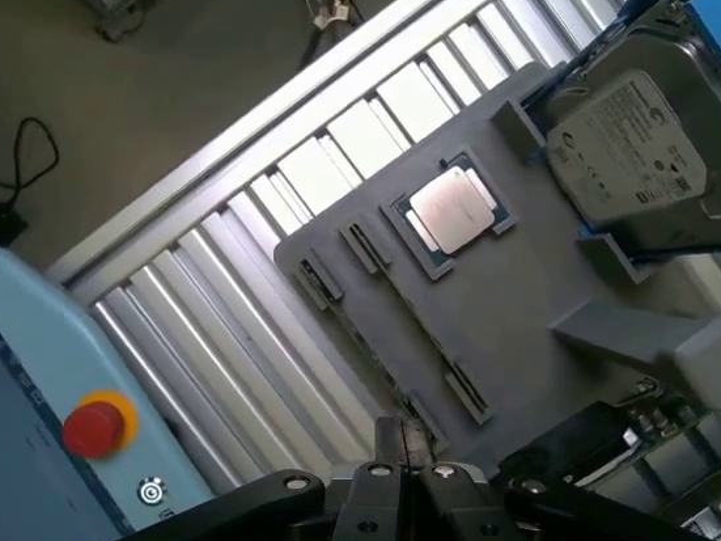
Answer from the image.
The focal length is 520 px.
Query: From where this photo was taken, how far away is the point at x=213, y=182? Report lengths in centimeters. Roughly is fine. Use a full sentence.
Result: The point at x=213, y=182 is at a depth of 34 cm.
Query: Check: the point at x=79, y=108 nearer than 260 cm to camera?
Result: yep
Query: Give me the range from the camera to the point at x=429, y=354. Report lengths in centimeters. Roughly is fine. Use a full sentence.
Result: Measured from the camera, the point at x=429, y=354 is 33 cm away.
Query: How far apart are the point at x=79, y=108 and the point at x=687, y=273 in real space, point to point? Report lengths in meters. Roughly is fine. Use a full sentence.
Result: In the real scene, the point at x=79, y=108 and the point at x=687, y=273 are separated by 1.27 m, point to point.
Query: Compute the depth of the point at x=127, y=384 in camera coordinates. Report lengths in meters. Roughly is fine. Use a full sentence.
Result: The point at x=127, y=384 sits 0.30 m from the camera.
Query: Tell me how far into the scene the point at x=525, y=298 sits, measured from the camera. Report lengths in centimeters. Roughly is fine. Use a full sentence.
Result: From where the picture was taken, the point at x=525, y=298 is about 33 cm away.
